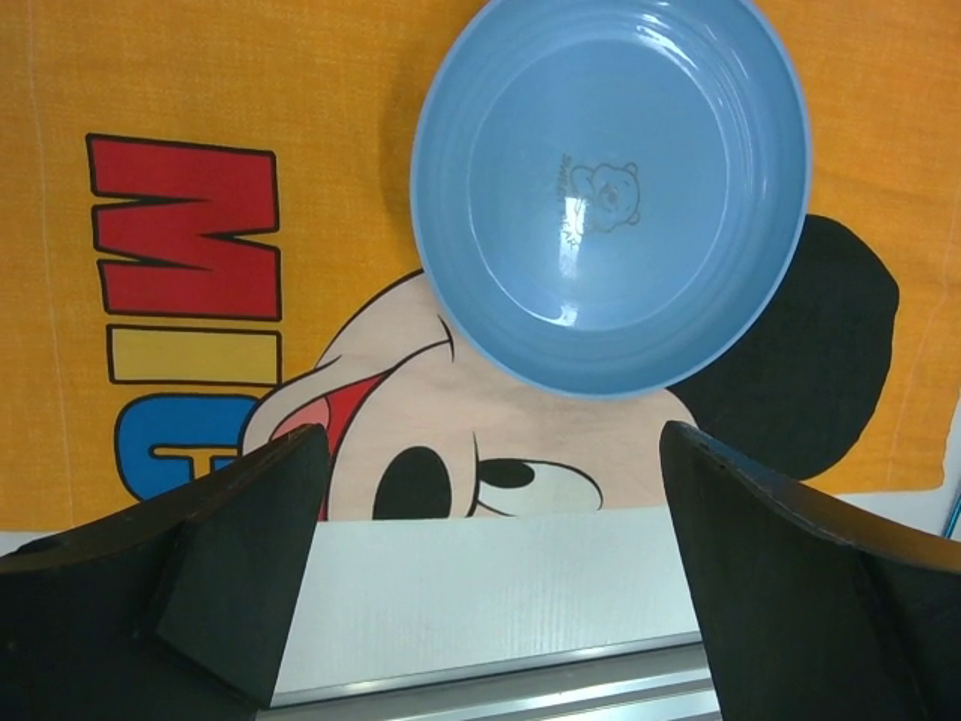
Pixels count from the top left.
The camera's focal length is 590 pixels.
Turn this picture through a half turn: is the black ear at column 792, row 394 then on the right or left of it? Left
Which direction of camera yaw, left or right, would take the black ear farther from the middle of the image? Left
